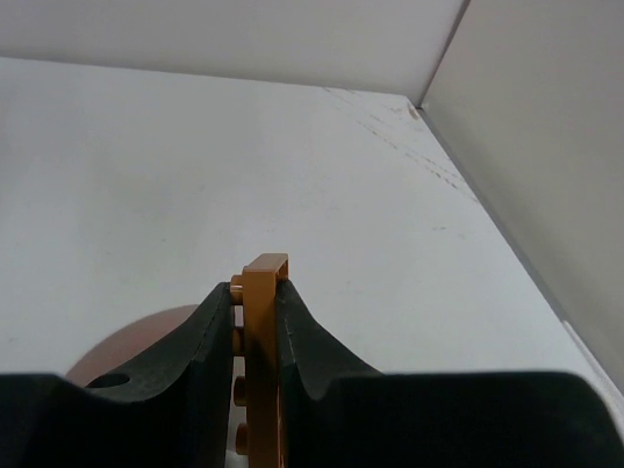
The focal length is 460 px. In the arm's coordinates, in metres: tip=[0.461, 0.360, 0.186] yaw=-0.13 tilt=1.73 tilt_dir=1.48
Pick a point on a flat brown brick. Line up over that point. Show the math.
Flat brown brick: at (265, 358)
Going straight down, the gripper lands at: (257, 292)
Offset right in the image ≈ 0.003 m
Offset up in the image ≈ -0.024 m
Image right, in the arm's axes = (cos(yaw), sin(yaw)) = (cos(-0.13), sin(-0.13)) = (0.992, -0.130)
Image up, in the arm's axes = (-sin(yaw), cos(yaw)) = (0.130, 0.992)
Move = offset right × image right + offset up × image up = 0.003 × (0.992, -0.130) + (-0.024) × (0.130, 0.992) = (0.000, -0.024) m
New position = tip + move = (0.461, 0.360) + (0.000, -0.024) = (0.461, 0.336) m
Distance to move = √(0.000² + (-0.024)²) = 0.024 m
Lined up before moving (within 0.02 m)? 0.024 ≥ 0.02, so no
